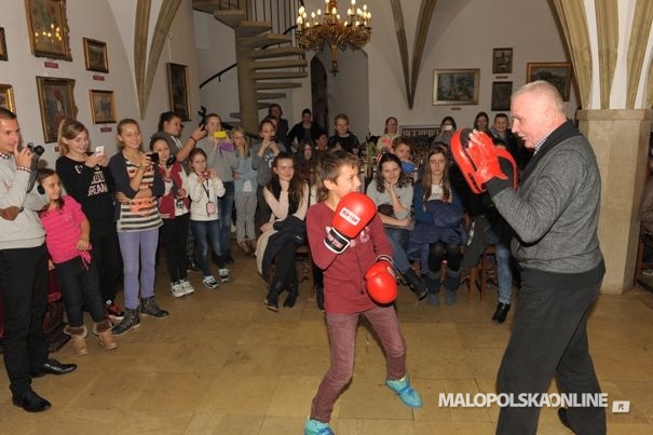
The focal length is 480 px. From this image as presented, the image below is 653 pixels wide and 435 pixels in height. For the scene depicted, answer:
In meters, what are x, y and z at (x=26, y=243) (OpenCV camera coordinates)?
(-1.90, 0.16, 3.05)

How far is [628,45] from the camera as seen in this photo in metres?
4.49

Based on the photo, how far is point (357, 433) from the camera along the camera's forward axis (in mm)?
2812

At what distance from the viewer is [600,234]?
491cm

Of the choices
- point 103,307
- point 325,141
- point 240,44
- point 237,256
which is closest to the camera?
point 103,307

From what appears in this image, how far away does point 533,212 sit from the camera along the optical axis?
6.45 ft

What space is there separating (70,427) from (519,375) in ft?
8.54

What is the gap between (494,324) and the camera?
4230 millimetres

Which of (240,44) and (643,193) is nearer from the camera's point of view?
(643,193)

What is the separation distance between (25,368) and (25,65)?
2.91 metres

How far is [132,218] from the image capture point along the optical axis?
13.5 ft

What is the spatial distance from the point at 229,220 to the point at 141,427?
3.46m

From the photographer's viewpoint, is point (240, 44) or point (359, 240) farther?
point (240, 44)

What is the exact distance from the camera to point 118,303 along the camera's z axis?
4914 millimetres

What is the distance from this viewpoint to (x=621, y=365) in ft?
11.4

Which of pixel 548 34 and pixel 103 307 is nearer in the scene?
pixel 103 307

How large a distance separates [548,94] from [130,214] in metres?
3.35

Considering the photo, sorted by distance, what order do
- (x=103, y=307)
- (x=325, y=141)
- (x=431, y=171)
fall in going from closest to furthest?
(x=103, y=307), (x=431, y=171), (x=325, y=141)

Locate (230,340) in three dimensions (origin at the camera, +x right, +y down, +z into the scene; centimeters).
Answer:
(-81, 103, 404)

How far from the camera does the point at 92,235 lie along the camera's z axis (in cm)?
399

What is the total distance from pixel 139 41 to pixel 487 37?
7707 mm

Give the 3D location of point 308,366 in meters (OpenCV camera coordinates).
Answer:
(-0.14, 1.10, 3.57)

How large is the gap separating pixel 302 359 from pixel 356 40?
5695mm
